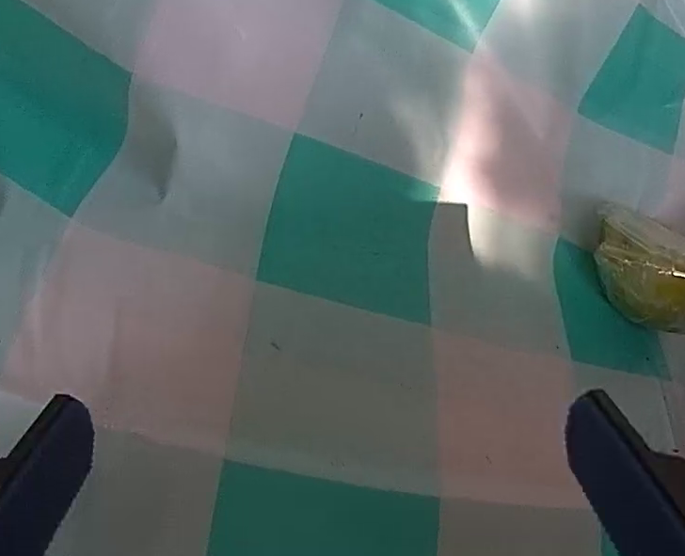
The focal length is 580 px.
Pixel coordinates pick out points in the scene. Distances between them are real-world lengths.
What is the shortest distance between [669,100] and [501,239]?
11.1 centimetres

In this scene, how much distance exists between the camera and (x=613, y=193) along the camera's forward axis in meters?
0.232

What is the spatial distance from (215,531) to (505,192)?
0.160m

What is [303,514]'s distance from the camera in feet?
0.419

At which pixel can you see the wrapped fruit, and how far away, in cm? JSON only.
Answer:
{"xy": [669, 278], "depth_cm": 18.2}

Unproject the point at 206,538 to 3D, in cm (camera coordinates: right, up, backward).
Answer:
(-2.9, -5.8, -11.6)

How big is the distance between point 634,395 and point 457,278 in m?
0.081

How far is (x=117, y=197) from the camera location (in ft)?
0.514

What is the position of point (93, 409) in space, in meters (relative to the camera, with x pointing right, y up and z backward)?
(-0.058, -0.031, -0.124)

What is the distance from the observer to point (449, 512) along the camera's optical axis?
0.461ft

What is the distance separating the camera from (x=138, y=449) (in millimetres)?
123

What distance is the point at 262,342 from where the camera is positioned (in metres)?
0.153

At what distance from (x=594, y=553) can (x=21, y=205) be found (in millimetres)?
187

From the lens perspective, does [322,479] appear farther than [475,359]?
No

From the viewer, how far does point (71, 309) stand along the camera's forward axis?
0.136 meters

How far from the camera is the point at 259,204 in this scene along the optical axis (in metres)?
0.179

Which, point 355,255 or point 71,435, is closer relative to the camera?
point 71,435

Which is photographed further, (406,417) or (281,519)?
(406,417)
